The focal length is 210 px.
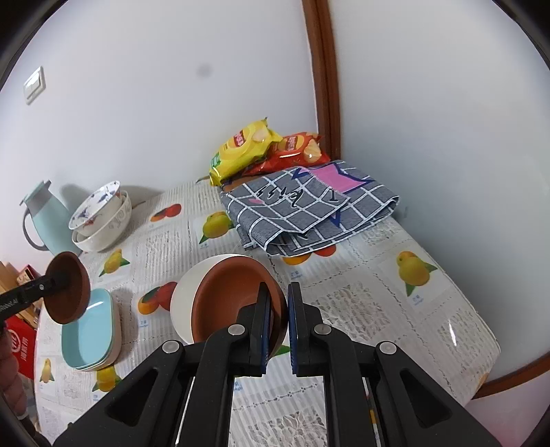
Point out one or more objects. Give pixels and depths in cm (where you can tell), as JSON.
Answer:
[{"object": "white bowl", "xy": [183, 295], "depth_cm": 22.7}, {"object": "blue plates", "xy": [88, 333]}]

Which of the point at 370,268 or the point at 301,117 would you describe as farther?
the point at 301,117

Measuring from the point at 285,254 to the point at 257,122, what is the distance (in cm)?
32.8

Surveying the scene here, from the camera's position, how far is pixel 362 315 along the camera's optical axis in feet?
0.755

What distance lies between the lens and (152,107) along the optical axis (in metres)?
0.388

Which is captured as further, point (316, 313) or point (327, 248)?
point (327, 248)

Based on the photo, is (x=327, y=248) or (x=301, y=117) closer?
(x=327, y=248)

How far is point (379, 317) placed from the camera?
0.223m

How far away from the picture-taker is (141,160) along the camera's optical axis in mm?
456

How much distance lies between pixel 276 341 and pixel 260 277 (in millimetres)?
35

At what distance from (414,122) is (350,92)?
0.218 metres

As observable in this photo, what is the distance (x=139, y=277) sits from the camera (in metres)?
0.315

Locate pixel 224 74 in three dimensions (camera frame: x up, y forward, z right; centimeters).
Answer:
(40.5, 41.1, -13.8)

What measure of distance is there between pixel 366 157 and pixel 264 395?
0.564 meters

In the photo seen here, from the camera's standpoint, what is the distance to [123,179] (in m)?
0.459

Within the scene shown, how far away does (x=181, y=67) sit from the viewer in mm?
355

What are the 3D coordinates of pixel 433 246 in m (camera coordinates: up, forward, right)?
(-0.027, 0.379, 0.342)

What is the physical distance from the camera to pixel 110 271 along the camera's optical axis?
32.5 centimetres
